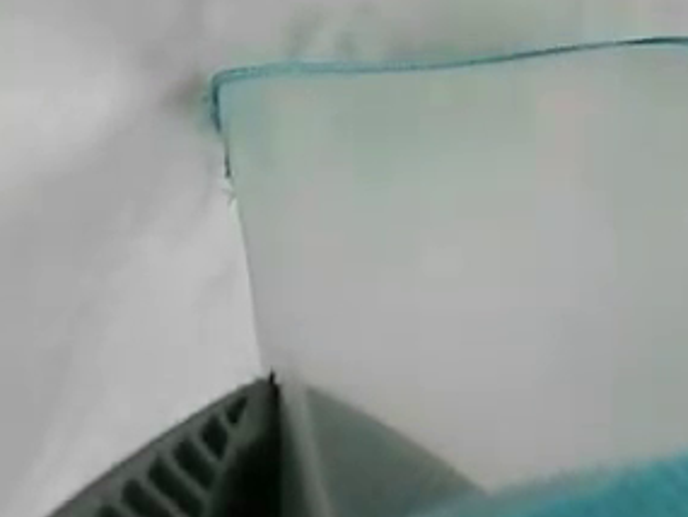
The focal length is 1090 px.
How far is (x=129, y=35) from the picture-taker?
277mm

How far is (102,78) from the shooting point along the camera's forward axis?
27.8cm

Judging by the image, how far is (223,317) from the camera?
28.3 cm

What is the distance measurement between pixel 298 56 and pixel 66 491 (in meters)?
0.13

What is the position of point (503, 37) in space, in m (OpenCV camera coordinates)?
(0.042, -0.058, 0.282)

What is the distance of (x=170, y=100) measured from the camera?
0.915 ft

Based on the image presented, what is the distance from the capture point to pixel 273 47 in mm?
279

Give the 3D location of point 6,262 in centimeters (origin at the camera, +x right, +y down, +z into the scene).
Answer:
(-8.6, 0.1, 27.9)

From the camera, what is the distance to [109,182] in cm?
27.9

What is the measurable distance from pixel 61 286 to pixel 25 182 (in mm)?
28

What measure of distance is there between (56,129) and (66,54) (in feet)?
0.06

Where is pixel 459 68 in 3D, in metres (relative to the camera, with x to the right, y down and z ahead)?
(0.030, -0.049, 0.282)

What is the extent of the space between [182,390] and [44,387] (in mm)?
35

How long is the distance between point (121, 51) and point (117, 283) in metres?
0.06

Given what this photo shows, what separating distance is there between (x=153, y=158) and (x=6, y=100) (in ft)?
0.13

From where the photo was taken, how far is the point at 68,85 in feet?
0.91

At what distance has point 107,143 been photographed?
0.915 feet

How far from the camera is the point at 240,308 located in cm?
28.3
